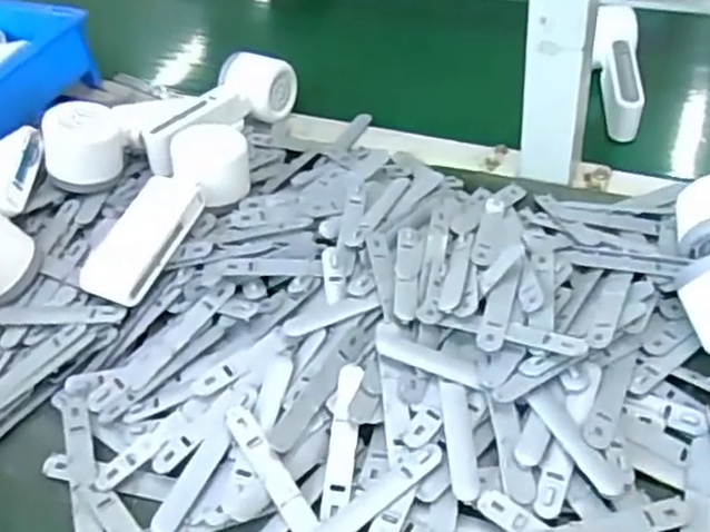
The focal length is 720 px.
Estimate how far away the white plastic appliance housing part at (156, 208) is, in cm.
52.9
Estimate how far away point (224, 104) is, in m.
0.620
